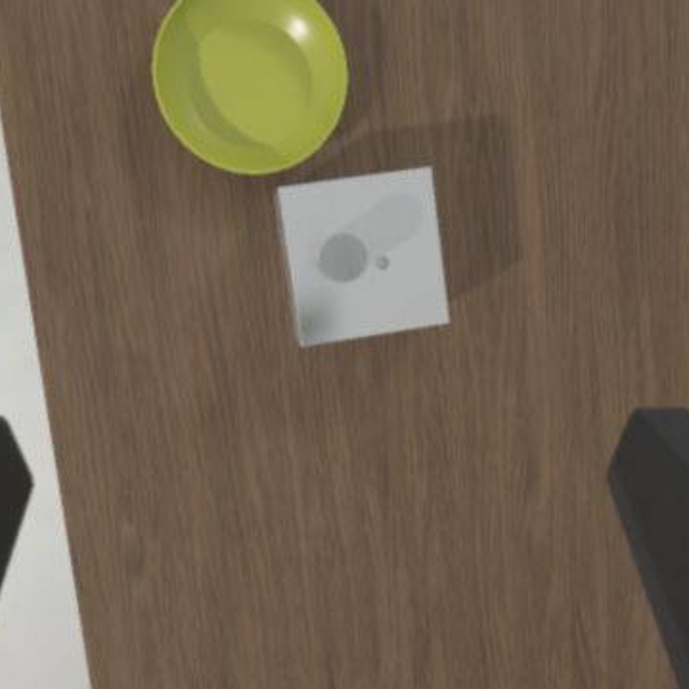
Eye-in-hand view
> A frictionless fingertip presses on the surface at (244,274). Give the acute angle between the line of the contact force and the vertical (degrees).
Roughly 0°.
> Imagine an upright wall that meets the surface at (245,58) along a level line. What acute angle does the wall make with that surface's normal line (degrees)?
Roughly 0°.
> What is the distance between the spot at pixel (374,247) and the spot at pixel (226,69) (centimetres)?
Roughly 11.7 cm.
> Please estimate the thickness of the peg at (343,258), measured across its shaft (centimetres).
Roughly 2.1 cm.
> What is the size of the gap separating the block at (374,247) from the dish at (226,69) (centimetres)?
Roughly 1.0 cm.
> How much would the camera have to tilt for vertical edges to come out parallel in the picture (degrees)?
Roughly 78°.
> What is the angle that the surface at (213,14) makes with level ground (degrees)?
Roughly 38°.
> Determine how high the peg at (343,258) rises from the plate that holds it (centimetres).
Roughly 2.3 cm.
